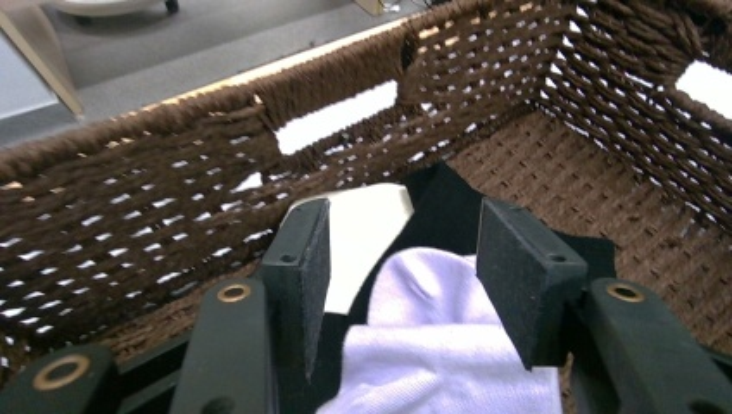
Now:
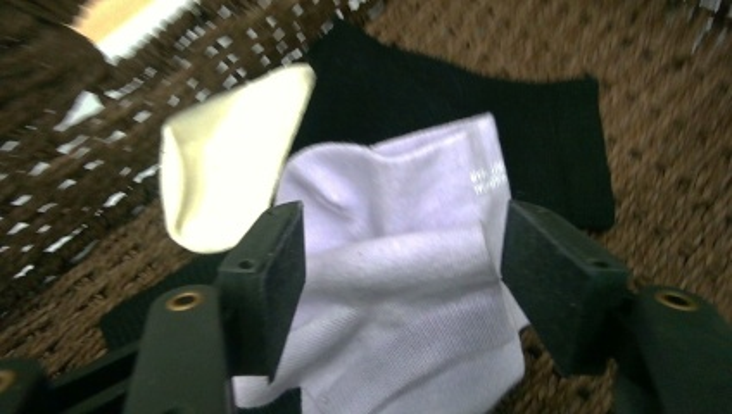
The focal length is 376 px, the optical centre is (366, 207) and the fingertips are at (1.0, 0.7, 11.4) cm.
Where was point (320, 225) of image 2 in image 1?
[407, 307]
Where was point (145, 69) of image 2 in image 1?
[299, 166]
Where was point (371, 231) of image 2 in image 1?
[450, 318]
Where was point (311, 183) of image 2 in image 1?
[409, 273]
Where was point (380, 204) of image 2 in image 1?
[465, 299]
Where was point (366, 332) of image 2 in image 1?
[437, 398]
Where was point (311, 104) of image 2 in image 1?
[413, 217]
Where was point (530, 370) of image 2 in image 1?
out of view
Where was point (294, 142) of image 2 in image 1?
[396, 242]
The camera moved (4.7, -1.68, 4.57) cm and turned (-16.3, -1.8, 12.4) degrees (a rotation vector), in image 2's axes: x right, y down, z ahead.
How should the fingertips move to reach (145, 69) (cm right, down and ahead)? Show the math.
Match in image 1: (299, 166)
Lens distortion: small
With the camera's turn undone = (299, 166) rotated by (16.3, 1.8, -12.4) degrees = (287, 68)
Shift in x = 287 − 145 = 142 px
Pixels from centre = 287 − 366 = -79 px
Depth = (focal length × move right − pixels from centre × move ahead) / shift = (376 × 4.7 − (-79) × 4.57) / 142 = (1767.2 − (-361.03)) / 142 = 2128.23 / 142 = 15.0 cm
Right of the camera = (x − centre x) × depth / focal length = (145 − 366) × 15.0 / 376 = -8.8 cm
Down from the camera = (y − centre y) × depth / focal length = (69 − 207) × 15.0 / 376 = -5.5 cm
Offset = (right, down, depth) − fingertips = (-8.8, -5.5, 15.0) − (1.0, 0.7, 11.4) = (-9.8, -6.2, 3.6) cm
Would closing now pinch that exact spot? no
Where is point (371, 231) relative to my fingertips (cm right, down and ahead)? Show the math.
Match in image 1: (450, 318)
Lens distortion: small
With the camera's turn undone = (450, 318) rotated by (16.3, 1.8, -12.4) degrees = (469, 188)
Shift in x = 469 − 371 = 98 px
Pixels from centre = 469 − 366 = 103 px
Depth = (focal length × move right − pixels from centre × move ahead) / shift = (376 × 4.7 − 103 × 4.57) / 98 = (1767.2 − 470.71) / 98 = 1296.49 / 98 = 13.2 cm
Right of the camera = (x − centre x) × depth / focal length = (371 − 366) × 13.2 / 376 = 0.2 cm
Down from the camera = (y − centre y) × depth / focal length = (231 − 207) × 13.2 / 376 = 0.8 cm
Offset = (right, down, depth) − fingertips = (0.2, 0.8, 13.2) − (1.0, 0.7, 11.4) = (-0.8, 0.1, 1.8) cm
Would closing now pinch that exact spot? no
